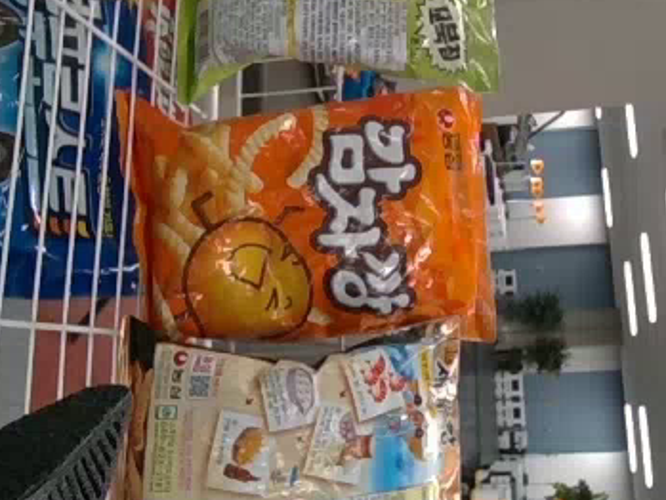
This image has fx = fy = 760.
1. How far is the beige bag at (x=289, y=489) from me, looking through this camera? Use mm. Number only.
414
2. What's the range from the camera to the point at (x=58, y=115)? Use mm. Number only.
474
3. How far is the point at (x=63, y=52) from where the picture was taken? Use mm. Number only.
479
